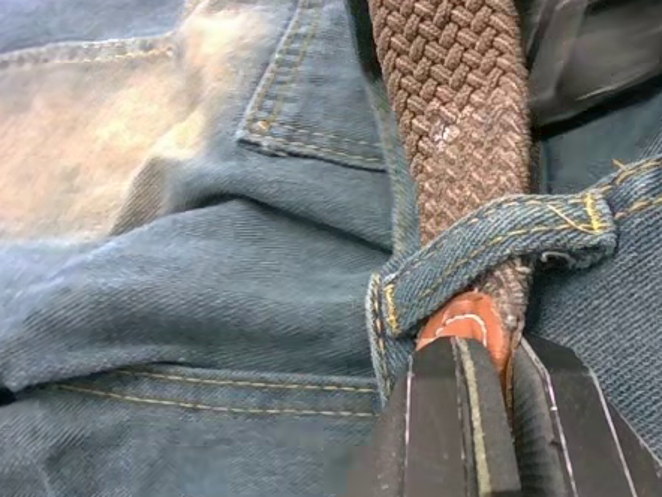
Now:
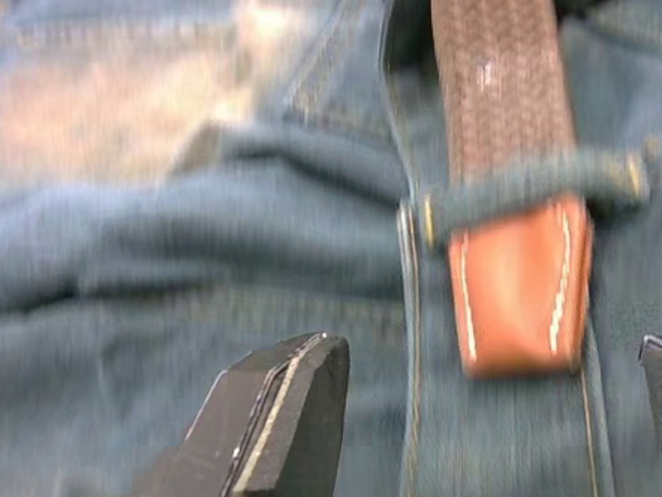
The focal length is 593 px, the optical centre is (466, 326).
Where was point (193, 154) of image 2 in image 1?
[143, 199]
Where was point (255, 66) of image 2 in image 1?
[206, 87]
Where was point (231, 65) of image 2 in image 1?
[183, 86]
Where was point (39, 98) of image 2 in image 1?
out of view
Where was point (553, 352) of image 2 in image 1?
moved
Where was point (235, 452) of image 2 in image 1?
on the gripper
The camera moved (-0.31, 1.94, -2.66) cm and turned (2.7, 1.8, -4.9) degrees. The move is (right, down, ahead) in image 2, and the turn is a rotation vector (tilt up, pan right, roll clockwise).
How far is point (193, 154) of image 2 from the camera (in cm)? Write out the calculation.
In image 1: (143, 199)
Lens distortion: small
Without the rotation = (143, 199) rotated by (-2.7, -1.8, 4.9) degrees = (133, 198)
Shift in x = 133 - 193 = -60 px
Pixels from centre = 133 - 466 = -333 px
Depth = (focal length · move right - pixels from centre · move ahead) / shift = (593 · (-0.31) - (-333) · (-2.66)) / (-60) = (-183.83 - 885.78) / (-60) = -1069.61 / (-60) = 17.8 cm
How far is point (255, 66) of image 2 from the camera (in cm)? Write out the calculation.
In image 1: (206, 87)
Lens distortion: small
Without the rotation = (206, 87) rotated by (-2.7, -1.8, 4.9) degrees = (209, 94)
Shift in x = 209 - 255 = -46 px
Pixels from centre = 209 - 466 = -257 px
Depth = (focal length · move right - pixels from centre · move ahead) / shift = (593 · (-0.31) - (-257) · (-2.66)) / (-46) = (-183.83 - 683.62) / (-46) = -867.45 / (-46) = 18.9 cm
